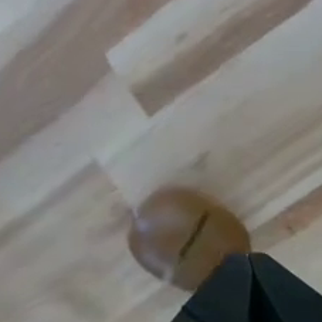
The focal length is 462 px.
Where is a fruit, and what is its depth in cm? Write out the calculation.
Location: (186, 236)
Edges: (140, 264), (224, 206)
Span in pixels = sqrt((224 - 140)**2 + (264 - 206)**2) = 102 px
True span ~ 5.5 cm
Depth = focal length * true span / span in pixels = 462 * 5.5 / 102 = 24.9 cm
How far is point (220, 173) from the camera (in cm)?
26.9
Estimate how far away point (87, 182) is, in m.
0.272
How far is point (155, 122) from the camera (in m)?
0.264
